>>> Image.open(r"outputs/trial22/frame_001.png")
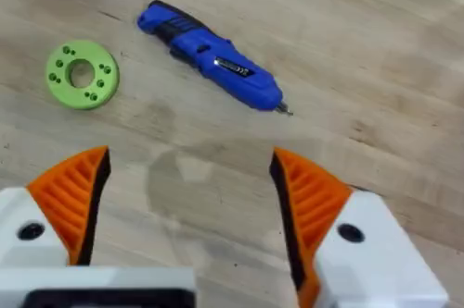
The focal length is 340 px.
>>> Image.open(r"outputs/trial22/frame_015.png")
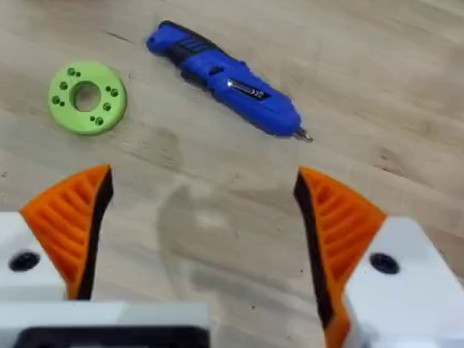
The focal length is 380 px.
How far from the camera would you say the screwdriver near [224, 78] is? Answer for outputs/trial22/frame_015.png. Looking through the camera, the screwdriver near [224, 78] is about 43.2 cm away.
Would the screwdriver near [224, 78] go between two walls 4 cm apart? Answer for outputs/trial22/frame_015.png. No.
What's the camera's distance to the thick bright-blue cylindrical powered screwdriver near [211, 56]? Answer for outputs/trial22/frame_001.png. The depth of the thick bright-blue cylindrical powered screwdriver near [211, 56] is 40.7 cm.
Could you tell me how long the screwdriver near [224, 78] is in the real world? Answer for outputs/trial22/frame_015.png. The actual length of the screwdriver near [224, 78] is close to 22.0 cm.
